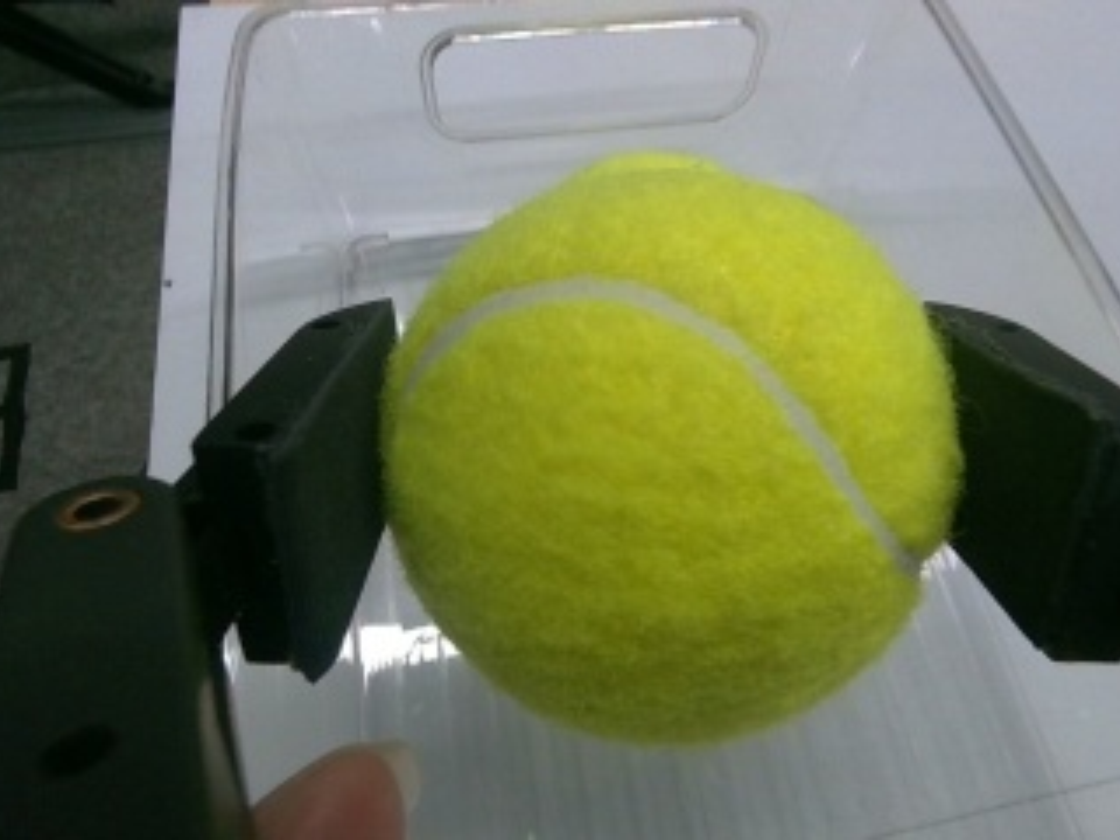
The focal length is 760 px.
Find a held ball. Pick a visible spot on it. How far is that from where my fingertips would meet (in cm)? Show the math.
Where the fingertips would meet: pixel (638, 387), depth ~ 10.8 cm
Held ball: pixel (670, 449), depth ~ 7.6 cm
Forward = object depth - fingertip depth = 7.6 - 10.8 = -3.2 cm
Right of the fingertips ~ 0.2 cm
Down from the fingertips ~ 0.8 cm
Straight-line distance = sqrt(forward**2 + right**2 + down**2) = sqrt((-3.2)**2 + 0.2**2 + 0.8**2) = 3.3 cm
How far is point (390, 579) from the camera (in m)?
0.182
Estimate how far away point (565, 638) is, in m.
0.082
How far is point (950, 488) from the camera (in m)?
0.090
